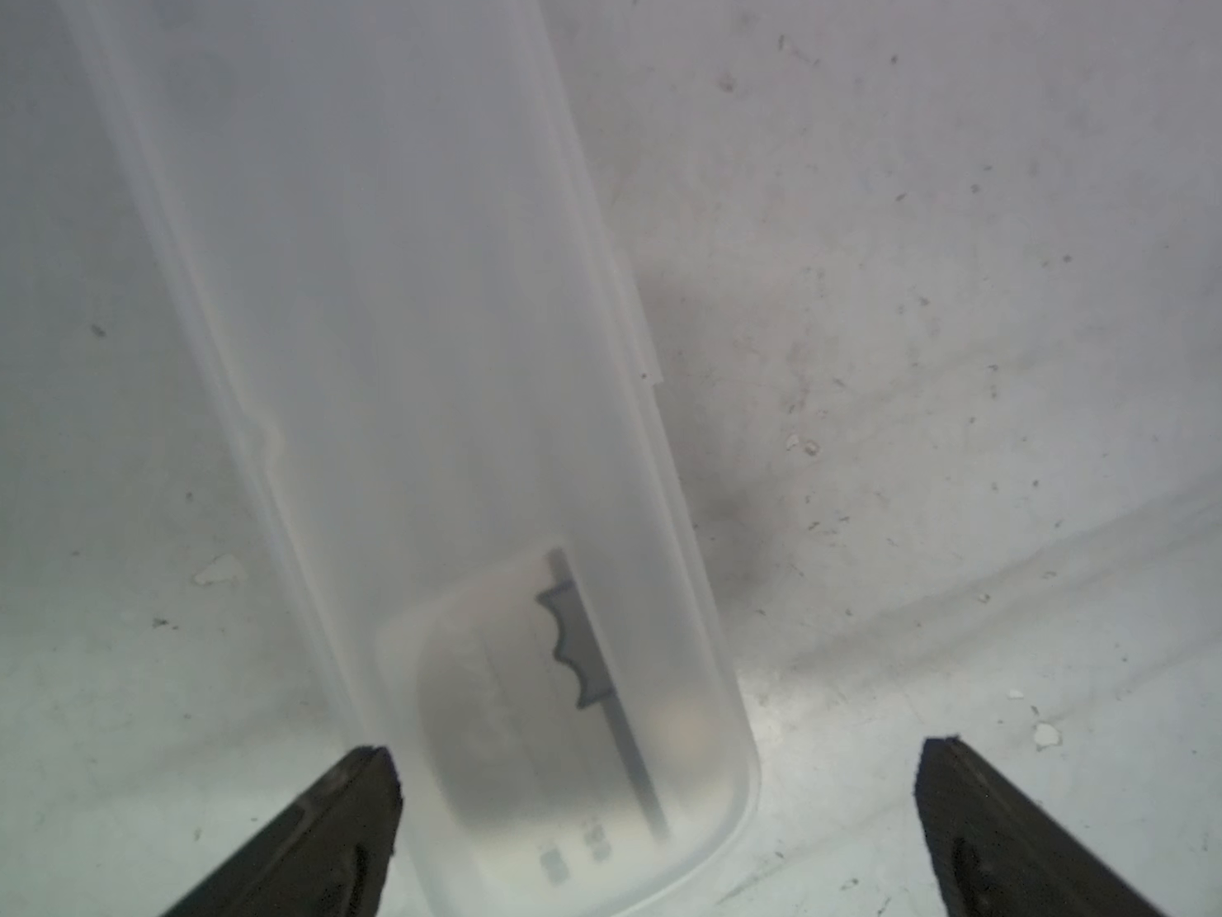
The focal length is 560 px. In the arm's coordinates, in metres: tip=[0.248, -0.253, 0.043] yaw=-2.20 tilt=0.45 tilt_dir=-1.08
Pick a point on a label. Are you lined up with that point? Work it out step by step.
Label: pixel (507, 725)
Spot straight below the gripper: (612, 690)
Error right in the picture ≈ -0.022 m
Error up in the picture ≈ -0.005 m
Picture right, in the arm's axes = (cos(yaw), sin(yaw)) = (cos(-2.20), sin(-2.20)) = (-0.589, -0.808)
Picture up, in the arm's axes = (-sin(yaw), cos(yaw)) = (0.808, -0.589)
Move = error right × picture right + error up × picture up = -0.022 × (-0.589, -0.808) + (-0.005) × (0.808, -0.589) = (0.009, 0.021) m
New position = tip + move = (0.248, -0.253) + (0.009, 0.021) = (0.257, -0.232) m
Length of the move = √(0.009² + 0.021²) = 0.023 m
Lined up (within 0.02 m)? 0.023 ≥ 0.02, so no
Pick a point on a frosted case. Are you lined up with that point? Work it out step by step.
Frosted case: pixel (422, 383)
Spot straight below the gripper: (612, 690)
Error right in the picture ≈ -0.038 m
Error up in the picture ≈ 0.062 m
Picture right, in the arm's axes = (cos(yaw), sin(yaw)) = (cos(-2.20), sin(-2.20)) = (-0.589, -0.808)
Picture up, in the arm's axes = (-sin(yaw), cos(yaw)) = (0.808, -0.589)
Move = error right × picture right + error up × picture up = -0.038 × (-0.589, -0.808) + 0.062 × (0.808, -0.589) = (0.072, -0.006) m
New position = tip + move = (0.248, -0.253) + (0.072, -0.006) = (0.320, -0.259) m
Length of the move = √(0.072² + (-0.006)²) = 0.072 m
Lined up (within 0.02 m)? 0.072 ≥ 0.02, so no
